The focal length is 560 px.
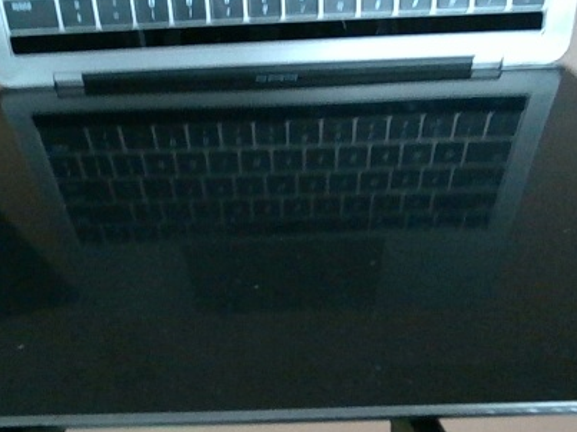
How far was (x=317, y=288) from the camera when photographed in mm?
158

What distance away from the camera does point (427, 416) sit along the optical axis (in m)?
0.127

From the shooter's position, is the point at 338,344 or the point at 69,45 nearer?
the point at 338,344

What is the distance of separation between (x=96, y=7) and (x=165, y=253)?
0.533ft

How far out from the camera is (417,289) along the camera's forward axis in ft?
0.515

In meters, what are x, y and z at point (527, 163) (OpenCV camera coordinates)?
(0.090, -0.020, 0.212)

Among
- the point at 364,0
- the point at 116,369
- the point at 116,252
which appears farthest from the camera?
the point at 364,0

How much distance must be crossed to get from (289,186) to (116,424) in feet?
0.342

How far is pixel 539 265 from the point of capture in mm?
164

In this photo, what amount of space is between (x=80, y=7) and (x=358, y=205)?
0.181 m

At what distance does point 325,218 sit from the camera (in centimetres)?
18.6

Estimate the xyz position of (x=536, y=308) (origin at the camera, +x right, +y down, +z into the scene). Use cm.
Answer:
(6.5, 2.4, 15.0)

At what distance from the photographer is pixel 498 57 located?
29.0 cm

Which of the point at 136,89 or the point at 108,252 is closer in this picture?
the point at 108,252

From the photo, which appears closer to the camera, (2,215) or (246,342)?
(246,342)

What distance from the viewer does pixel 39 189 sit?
205mm

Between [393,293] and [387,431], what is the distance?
29.6 centimetres

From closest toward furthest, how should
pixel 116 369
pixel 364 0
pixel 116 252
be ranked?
pixel 116 369 < pixel 116 252 < pixel 364 0

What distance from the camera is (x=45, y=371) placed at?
13.5 cm

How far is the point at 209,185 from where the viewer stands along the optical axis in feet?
0.675

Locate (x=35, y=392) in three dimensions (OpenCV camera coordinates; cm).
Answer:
(-6.0, 4.2, 13.0)

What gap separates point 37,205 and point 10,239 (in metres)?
0.021

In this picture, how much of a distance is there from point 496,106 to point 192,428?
305 millimetres
